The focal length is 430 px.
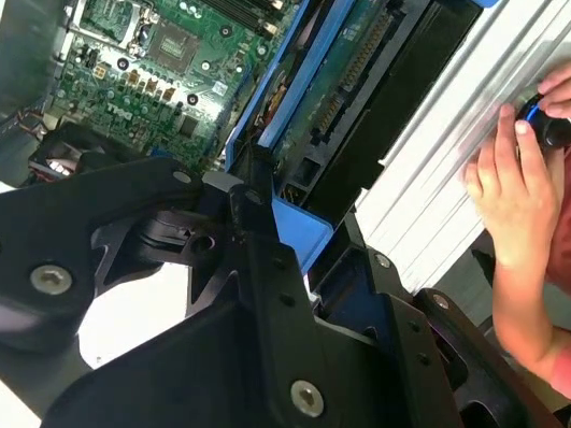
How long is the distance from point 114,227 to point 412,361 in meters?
0.066

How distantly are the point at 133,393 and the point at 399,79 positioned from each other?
0.099 meters

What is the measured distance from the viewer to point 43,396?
0.059 meters

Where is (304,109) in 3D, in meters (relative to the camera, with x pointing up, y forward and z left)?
(0.035, 0.142, -0.006)

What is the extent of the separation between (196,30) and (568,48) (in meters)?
0.397

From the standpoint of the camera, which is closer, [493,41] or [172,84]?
[172,84]

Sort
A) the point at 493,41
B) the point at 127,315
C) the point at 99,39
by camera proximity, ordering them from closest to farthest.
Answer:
1. the point at 99,39
2. the point at 493,41
3. the point at 127,315

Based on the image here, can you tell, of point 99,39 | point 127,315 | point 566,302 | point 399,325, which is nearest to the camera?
point 399,325

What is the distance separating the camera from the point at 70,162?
33.7cm

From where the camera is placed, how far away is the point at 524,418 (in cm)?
8.8

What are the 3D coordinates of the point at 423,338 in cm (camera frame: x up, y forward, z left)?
(-2.6, 9.1, -2.9)

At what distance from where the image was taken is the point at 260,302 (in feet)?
0.252

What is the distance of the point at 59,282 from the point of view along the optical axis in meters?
0.065

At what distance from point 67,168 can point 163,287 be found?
28.0 centimetres

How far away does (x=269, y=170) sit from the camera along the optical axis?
139 mm

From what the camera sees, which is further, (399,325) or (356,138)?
(356,138)

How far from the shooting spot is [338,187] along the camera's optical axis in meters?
0.129

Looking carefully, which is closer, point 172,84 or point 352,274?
point 352,274

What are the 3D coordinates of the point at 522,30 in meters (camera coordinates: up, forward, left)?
(0.193, 0.456, -0.249)

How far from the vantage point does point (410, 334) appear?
9.0cm

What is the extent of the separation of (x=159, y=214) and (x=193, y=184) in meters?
0.013

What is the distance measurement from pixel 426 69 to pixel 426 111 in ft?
1.318

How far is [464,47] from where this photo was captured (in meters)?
0.458
